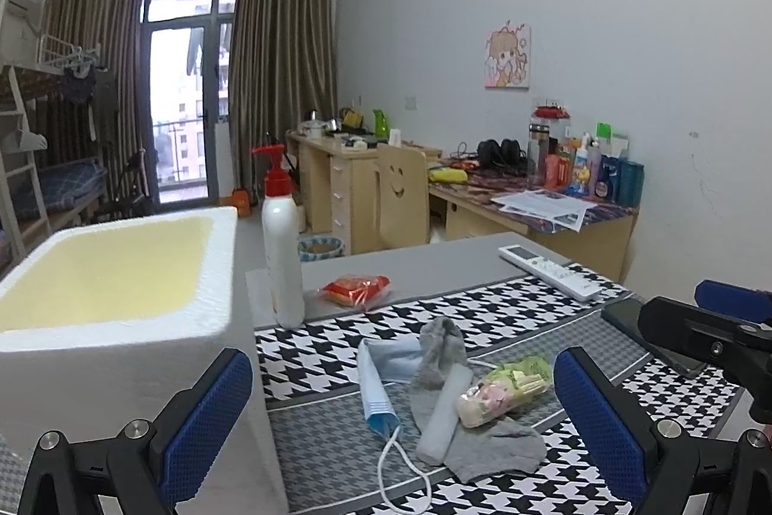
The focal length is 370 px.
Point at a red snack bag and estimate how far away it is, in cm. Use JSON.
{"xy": [361, 292], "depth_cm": 43.5}
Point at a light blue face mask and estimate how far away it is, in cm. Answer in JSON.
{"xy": [377, 408], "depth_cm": 23.1}
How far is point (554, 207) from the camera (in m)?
0.91
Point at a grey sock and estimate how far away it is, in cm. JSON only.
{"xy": [499, 445], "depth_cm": 23.9}
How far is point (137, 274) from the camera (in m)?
0.24
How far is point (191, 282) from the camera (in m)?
0.26
